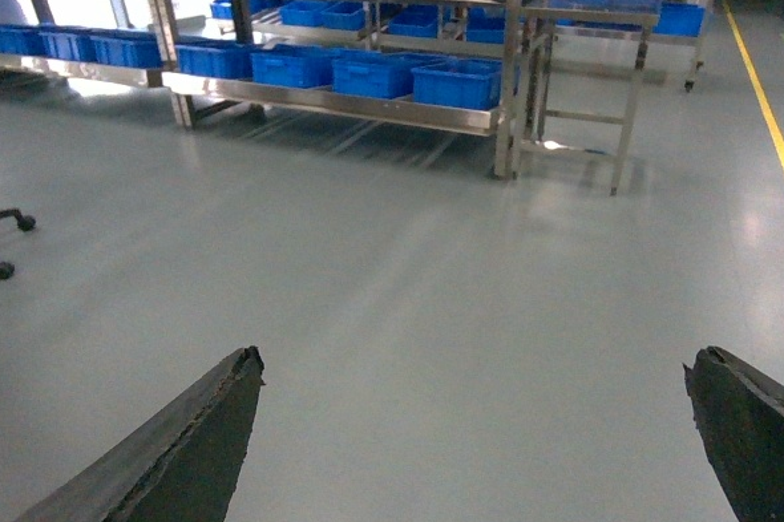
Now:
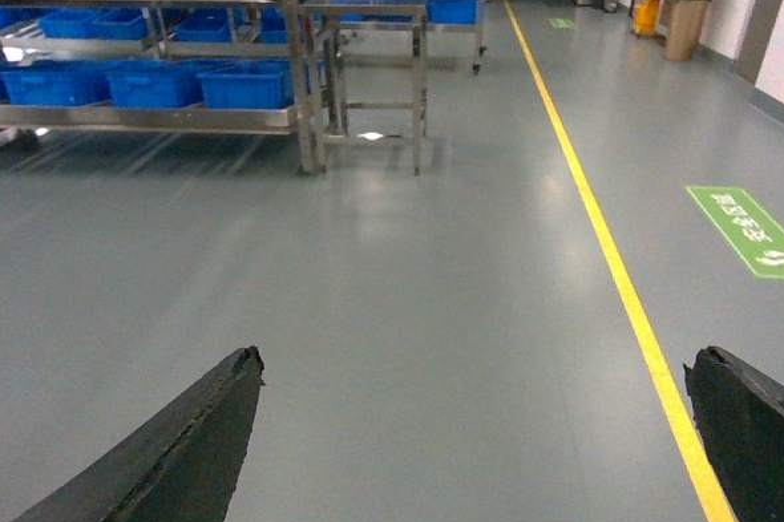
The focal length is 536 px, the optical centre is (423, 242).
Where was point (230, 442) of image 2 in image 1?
on the gripper
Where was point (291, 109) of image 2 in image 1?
[495, 111]
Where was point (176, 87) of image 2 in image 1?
[389, 78]
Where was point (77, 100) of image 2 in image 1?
[305, 83]
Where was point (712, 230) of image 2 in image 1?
out of view
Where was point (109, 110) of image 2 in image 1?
[324, 94]
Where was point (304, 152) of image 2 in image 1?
[500, 156]
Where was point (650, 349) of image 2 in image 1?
out of view
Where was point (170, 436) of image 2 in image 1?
on the gripper
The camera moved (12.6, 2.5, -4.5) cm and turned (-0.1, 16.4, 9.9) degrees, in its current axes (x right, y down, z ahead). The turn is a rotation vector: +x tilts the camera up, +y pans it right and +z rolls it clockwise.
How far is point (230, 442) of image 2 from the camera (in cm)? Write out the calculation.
Same point in image 1: it moves with the camera, so can't triangulate
Depth by eye ≈ 8.6 cm
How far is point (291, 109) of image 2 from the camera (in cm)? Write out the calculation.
Same point in image 1: (495, 111)
Lens distortion: small
With the camera's turn undone = (495, 111) rotated by (0.1, -16.4, -9.9) degrees = (317, 112)
Shift in x = 317 - 291 = 26 px
Pixels from centre = 317 - 423 = -106 px
Depth = (focal length * move right - pixels from centre * move ahead) / shift = (536 * 12.6 - (-106) * (-4.5)) / 26 = (6753.6 - 477) / 26 = 6276.6 / 26 = 241.4 cm
